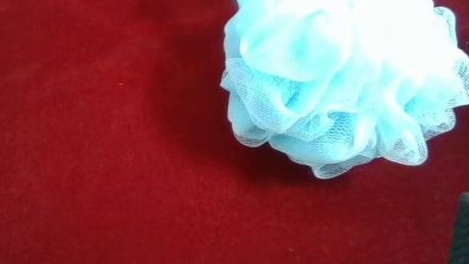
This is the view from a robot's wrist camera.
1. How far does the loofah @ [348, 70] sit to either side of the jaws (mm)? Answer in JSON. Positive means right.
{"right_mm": 89}
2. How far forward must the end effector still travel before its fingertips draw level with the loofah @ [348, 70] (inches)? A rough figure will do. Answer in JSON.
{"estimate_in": 8}
